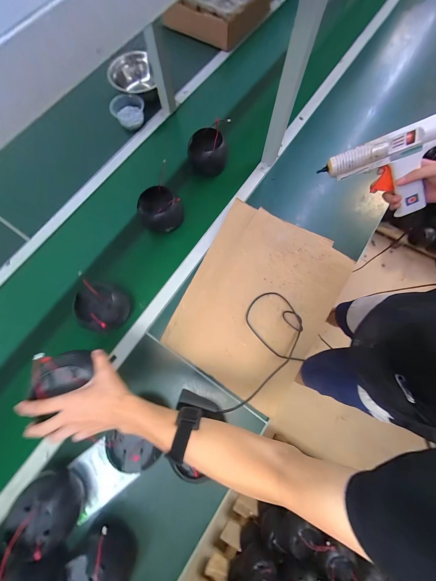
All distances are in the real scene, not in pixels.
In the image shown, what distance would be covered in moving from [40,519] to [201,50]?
5.425 feet

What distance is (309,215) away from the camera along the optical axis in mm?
844

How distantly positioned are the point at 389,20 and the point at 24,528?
2.020m

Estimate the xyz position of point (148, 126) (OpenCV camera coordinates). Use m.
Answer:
(-0.258, -0.612, 0.738)

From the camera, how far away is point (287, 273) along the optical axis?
58.7cm

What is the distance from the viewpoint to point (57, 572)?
1.263 ft

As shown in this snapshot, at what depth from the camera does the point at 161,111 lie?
0.717m

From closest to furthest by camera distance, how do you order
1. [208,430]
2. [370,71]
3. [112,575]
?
[208,430]
[112,575]
[370,71]

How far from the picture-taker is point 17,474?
1.607 feet

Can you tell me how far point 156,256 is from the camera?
2.396 feet

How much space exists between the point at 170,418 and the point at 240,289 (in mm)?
365

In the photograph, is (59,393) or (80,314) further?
(80,314)

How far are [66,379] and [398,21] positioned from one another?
180.8 cm

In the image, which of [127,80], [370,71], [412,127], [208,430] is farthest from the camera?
[370,71]

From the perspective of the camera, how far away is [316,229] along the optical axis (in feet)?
2.928

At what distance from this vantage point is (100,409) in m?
0.305

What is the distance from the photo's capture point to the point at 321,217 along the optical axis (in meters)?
0.848

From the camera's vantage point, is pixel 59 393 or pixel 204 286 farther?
pixel 204 286

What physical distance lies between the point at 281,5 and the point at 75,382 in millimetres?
1552

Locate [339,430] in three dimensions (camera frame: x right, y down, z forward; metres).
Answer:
(0.682, 0.789, 1.110)

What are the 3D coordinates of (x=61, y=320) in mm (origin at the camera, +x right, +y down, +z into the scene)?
(-533, 101, 671)

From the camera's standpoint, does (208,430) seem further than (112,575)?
No

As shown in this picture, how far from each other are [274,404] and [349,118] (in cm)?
160.2
